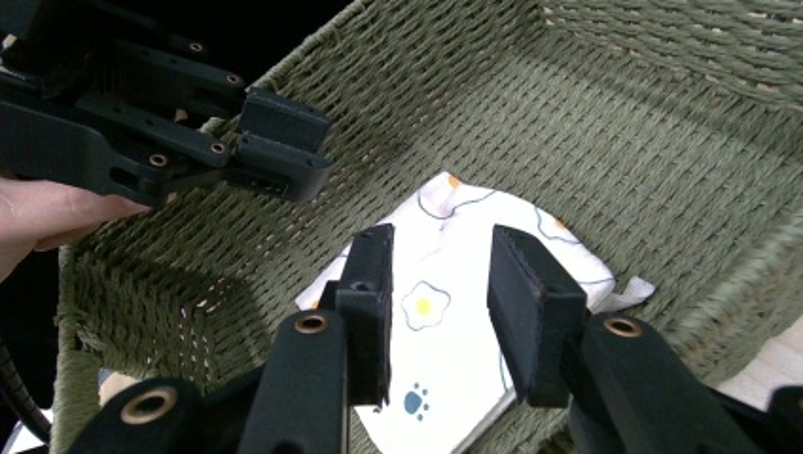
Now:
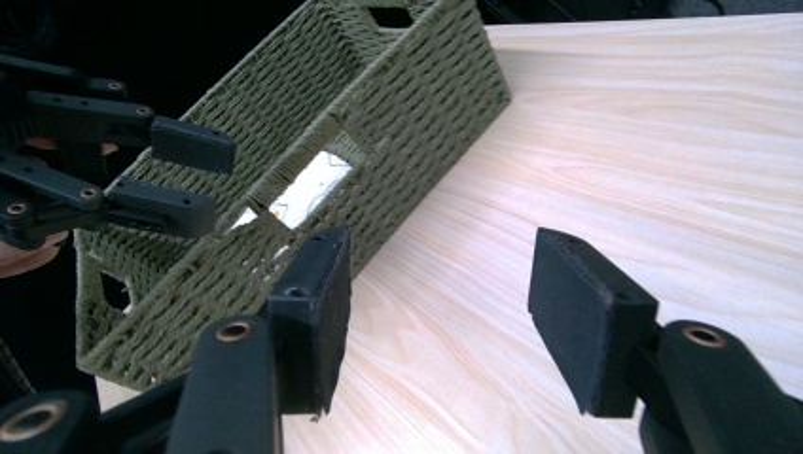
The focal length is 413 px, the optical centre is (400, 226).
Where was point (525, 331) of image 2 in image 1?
out of view
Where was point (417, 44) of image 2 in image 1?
out of view
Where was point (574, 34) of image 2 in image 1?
out of view
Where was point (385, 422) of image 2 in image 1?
out of view
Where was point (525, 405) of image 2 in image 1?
out of view
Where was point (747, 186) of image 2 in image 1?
out of view
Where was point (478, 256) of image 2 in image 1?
out of view
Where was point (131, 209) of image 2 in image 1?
moved
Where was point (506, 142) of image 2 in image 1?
out of view
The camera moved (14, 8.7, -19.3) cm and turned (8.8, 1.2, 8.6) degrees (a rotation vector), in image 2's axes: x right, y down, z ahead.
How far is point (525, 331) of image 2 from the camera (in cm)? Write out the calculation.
Same point in image 1: out of view, so can't triangulate
Depth ≈ 25.4 cm
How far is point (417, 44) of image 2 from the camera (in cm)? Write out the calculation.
Same point in image 1: out of view, so can't triangulate
Depth ≈ 31.1 cm
